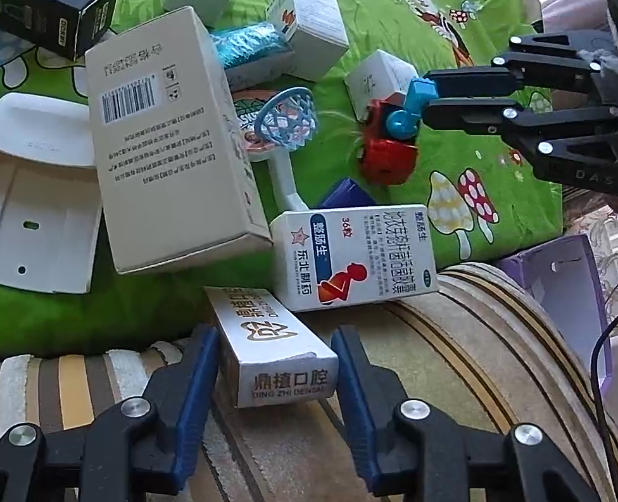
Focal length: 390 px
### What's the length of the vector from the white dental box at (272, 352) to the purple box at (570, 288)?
24.3 inches

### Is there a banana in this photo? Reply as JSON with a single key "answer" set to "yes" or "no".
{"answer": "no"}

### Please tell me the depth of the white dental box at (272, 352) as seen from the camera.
4.3 inches

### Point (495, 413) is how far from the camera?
5.8 inches

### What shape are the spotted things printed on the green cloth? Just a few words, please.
Mushroom shapes

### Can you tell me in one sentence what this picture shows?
Black and blue gripper jaws are on either side of a small white box on a striped cushion, with more boxes and a few colorful plastic items on a green cartoon-print cloth behind it.

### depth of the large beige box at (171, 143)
4.9 inches

